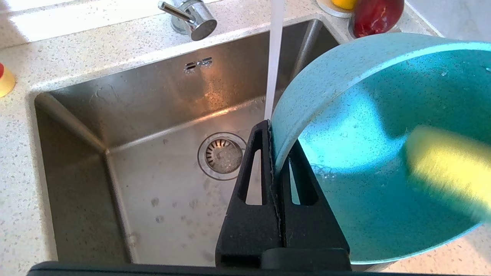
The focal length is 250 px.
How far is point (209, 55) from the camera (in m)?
0.447
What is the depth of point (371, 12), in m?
0.403
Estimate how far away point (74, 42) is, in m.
0.397
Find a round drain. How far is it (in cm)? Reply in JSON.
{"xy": [222, 148], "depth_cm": 57.6}
